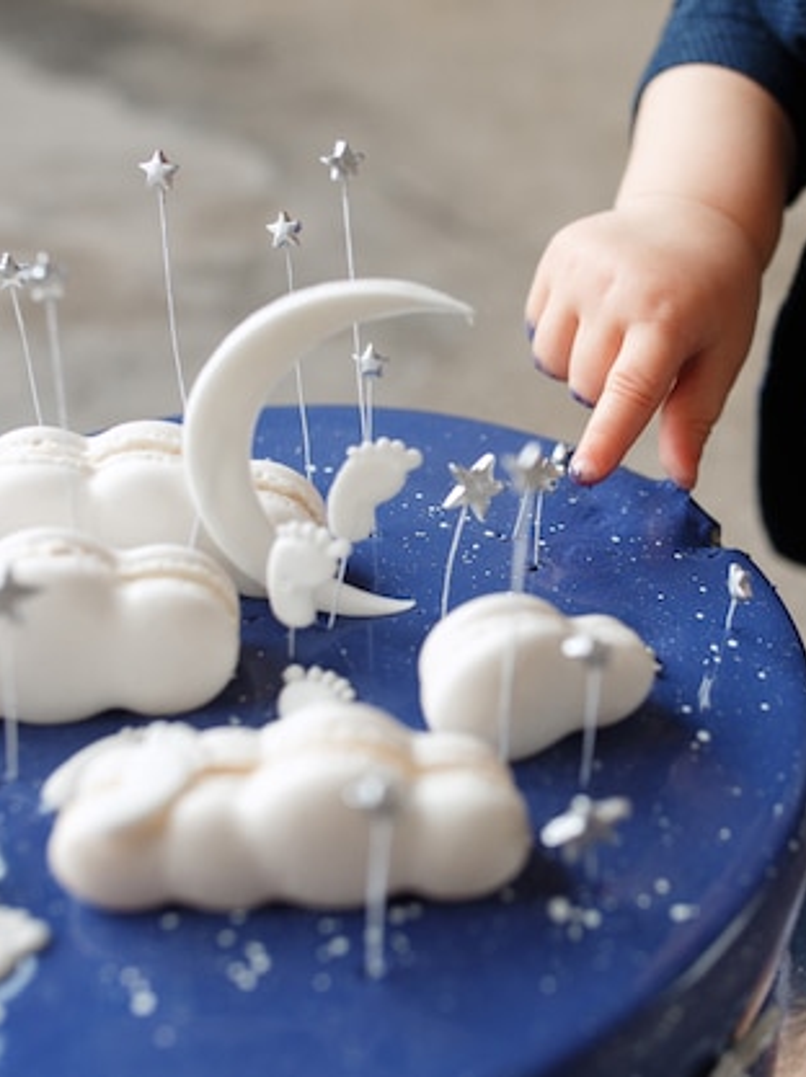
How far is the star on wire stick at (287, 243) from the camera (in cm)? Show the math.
Edge pixels: (290, 215), (304, 474)
Actual size ≈ 8.9 cm
Size in pixels = √((304 − 290)² + (474 − 215)²) = 259 px
Focal length ≈ 1870 px
Distance from the camera = focal length × actual size ÷ size in pixels = 1870 × 8.9 ÷ 259 = 64.3 cm
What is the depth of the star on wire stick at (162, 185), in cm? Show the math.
Edge pixels: (141, 160), (185, 409)
Actual size ≈ 8.6 cm
Size in pixels = √((185 − 141)² + (409 − 160)²) = 253 px
Distance from the camera = focal length × actual size ÷ size in pixels = 1870 × 8.6 ÷ 253 = 63.6 cm
